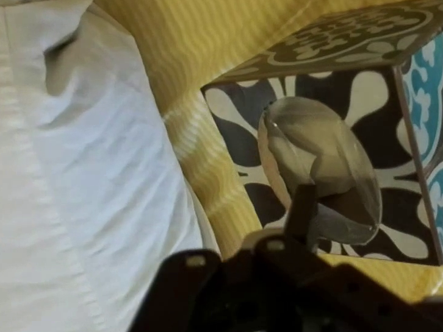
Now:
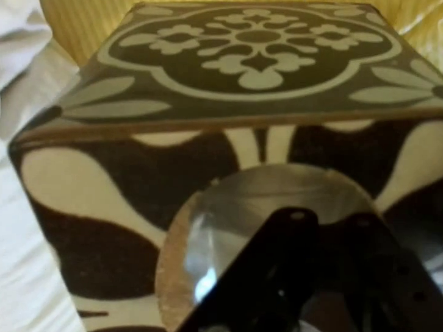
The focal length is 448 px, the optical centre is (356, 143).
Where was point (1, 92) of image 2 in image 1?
[49, 51]
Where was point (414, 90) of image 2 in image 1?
moved
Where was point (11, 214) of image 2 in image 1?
[81, 179]
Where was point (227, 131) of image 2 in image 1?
moved
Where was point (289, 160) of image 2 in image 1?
moved
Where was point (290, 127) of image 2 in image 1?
moved
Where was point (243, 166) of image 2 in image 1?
moved
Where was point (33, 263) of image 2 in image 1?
[116, 234]
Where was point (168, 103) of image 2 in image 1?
moved
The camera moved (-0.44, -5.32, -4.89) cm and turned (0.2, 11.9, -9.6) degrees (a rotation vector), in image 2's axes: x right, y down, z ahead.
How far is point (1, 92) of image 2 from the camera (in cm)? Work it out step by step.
Match in image 1: (49, 51)
Lens distortion: small
Without the rotation = (49, 51) rotated by (-0.2, -11.9, 9.6) degrees = (-87, -33)
Disparity in y = -33 − 92 = -125 px
Pixels from centre = -33 − 143 = -176 px
Depth = (focal length × move down − pixels from centre × move ahead) / disparity = (448 × (-5.32) − (-176) × (-4.89)) / (-125) = (-2383.36 − 860.64) / (-125) = -3244 / (-125) = 26.0 cm
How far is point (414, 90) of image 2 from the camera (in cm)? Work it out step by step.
Match in image 1: it moved, so can't triangulate
Depth ≈ 13.0 cm
